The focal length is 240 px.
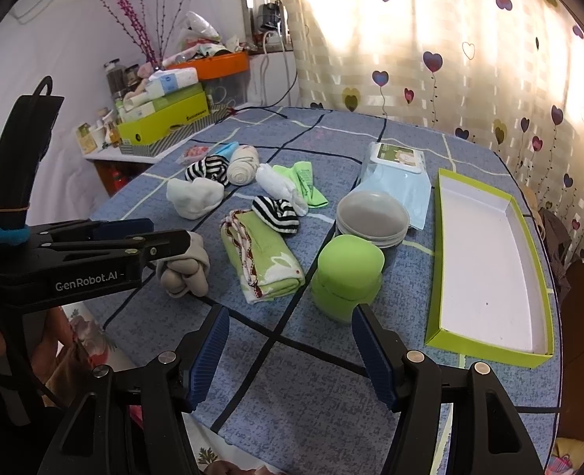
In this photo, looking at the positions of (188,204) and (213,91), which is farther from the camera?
(213,91)

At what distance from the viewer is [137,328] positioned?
0.649 ft

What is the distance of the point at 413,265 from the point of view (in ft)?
0.790

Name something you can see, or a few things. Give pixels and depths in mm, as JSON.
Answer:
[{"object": "empty green box", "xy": [487, 269], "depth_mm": 224}, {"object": "green jar", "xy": [347, 276], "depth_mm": 169}]

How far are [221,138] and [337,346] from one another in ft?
1.698

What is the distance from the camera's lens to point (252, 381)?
0.168 m

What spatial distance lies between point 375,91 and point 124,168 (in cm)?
106.4

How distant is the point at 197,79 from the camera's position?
0.622 metres

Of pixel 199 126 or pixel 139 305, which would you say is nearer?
pixel 139 305

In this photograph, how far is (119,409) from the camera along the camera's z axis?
48mm

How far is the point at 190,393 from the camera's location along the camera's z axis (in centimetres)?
6.0

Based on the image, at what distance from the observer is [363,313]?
4.04 inches

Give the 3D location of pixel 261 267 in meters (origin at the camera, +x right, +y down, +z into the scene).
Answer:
(-0.027, 0.027, 0.214)

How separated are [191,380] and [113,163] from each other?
1185 mm

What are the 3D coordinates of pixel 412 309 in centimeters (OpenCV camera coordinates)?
(11.4, 6.7, 20.3)

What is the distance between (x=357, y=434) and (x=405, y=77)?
0.777 metres

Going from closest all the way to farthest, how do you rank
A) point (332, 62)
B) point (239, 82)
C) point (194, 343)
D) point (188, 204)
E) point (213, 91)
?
point (194, 343) < point (188, 204) < point (332, 62) < point (213, 91) < point (239, 82)

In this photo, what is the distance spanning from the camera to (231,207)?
33.1 cm
